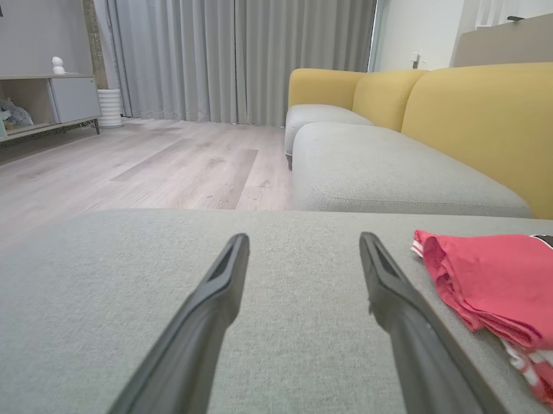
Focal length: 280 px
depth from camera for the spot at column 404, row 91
153.9 cm.
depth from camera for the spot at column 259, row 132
309.2 cm.
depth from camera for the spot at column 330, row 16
311.5 cm.
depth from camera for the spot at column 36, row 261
31.9 cm.
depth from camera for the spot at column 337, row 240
33.8 cm.
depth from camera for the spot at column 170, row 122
342.1 cm.
